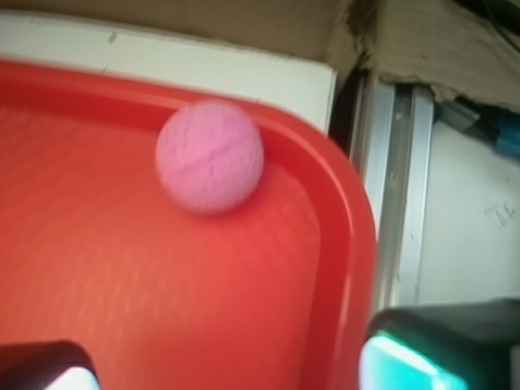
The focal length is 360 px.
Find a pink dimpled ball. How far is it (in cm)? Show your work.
Location: (209, 156)
Opposite edges: (209, 99), (209, 214)
Size in the image = 214 - 99 = 115 px
Physical size ≈ 4.1 cm
Distance from the camera = focal length * physical size / size in the image = 360 * 4.1 / 115 = 12.8 cm
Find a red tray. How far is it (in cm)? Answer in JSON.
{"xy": [122, 296], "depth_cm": 14.8}
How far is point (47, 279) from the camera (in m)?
0.15
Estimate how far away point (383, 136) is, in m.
0.15
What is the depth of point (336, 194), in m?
0.14
